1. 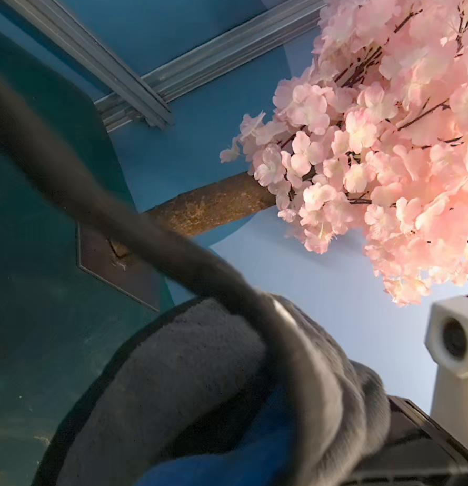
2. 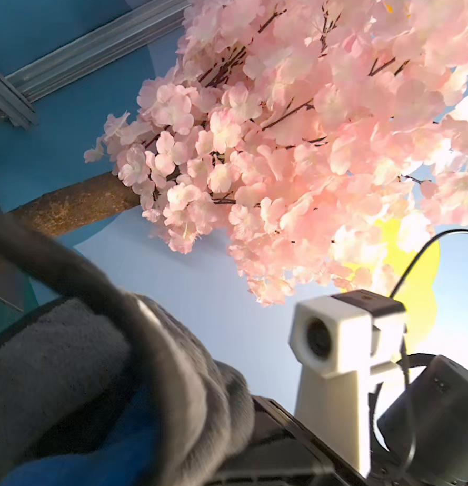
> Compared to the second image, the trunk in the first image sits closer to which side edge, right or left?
Right
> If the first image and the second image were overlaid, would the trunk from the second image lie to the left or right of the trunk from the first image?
Left
